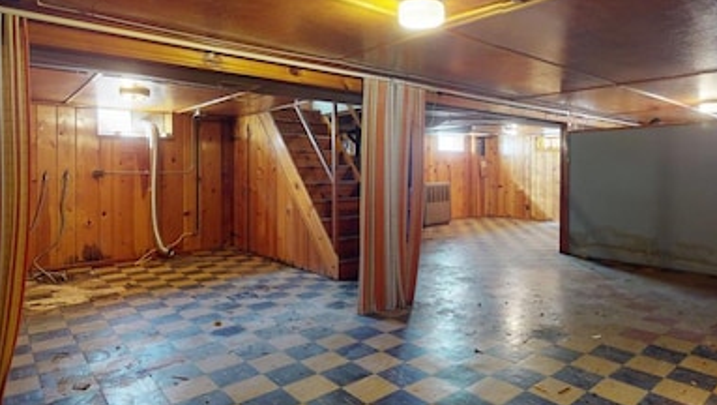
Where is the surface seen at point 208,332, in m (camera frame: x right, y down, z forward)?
(-1.01, 0.90, 3.53)

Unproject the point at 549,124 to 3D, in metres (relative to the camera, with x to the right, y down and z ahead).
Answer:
(2.58, -1.04, 5.94)

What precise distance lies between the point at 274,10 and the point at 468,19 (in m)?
0.96

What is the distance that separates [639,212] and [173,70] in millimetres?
5118

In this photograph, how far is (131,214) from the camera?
6.56m

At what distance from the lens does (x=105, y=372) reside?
2.96 m

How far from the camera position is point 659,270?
4.93 m

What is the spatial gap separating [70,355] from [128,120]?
13.3 feet

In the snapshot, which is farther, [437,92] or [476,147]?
[476,147]

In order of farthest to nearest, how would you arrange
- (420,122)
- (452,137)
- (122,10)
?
(452,137)
(420,122)
(122,10)

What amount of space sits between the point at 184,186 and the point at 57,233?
1.50 metres

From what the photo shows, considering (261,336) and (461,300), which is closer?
(261,336)

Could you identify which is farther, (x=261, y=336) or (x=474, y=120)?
(x=474, y=120)

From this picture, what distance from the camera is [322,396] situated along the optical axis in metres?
2.49

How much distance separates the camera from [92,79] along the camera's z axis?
14.5 ft

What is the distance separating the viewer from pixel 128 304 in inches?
173

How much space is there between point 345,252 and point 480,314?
178cm

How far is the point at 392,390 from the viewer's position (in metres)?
2.50

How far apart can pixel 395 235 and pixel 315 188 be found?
1.87 metres

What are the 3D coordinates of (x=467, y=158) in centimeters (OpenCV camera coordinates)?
(254, -102, 1044)

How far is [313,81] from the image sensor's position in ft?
12.1

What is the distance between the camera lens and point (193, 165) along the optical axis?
6.93 meters

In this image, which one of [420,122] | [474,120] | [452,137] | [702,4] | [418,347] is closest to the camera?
[702,4]
